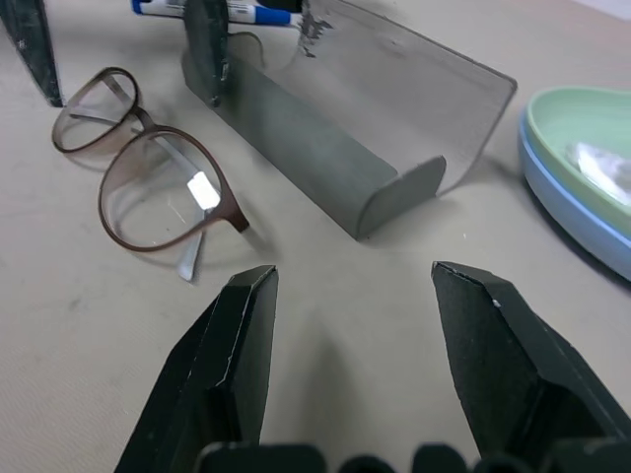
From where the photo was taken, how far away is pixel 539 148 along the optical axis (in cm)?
17.6

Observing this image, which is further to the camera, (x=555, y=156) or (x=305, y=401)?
(x=555, y=156)

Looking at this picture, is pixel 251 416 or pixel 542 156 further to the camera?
pixel 542 156

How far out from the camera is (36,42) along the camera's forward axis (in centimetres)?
12.5

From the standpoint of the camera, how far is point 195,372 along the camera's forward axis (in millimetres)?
64

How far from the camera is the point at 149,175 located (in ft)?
0.549

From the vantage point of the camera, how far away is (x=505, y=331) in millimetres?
69

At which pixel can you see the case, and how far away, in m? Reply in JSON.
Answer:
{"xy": [335, 127], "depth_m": 0.163}

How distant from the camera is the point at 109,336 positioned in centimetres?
11.6

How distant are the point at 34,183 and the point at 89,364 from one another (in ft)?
0.287

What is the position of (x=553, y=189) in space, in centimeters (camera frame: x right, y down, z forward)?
(10.8, -2.1, 17.1)

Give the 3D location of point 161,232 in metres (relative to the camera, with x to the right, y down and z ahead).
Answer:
(-0.057, -0.002, 0.147)

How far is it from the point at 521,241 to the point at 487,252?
0.021m

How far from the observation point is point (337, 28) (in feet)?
0.727

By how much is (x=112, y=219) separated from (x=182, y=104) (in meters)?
0.090

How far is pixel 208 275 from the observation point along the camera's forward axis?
137mm

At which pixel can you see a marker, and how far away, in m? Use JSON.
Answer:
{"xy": [258, 15], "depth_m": 0.309}

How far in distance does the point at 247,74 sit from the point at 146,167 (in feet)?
0.215

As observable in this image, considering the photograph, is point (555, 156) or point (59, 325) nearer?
point (59, 325)
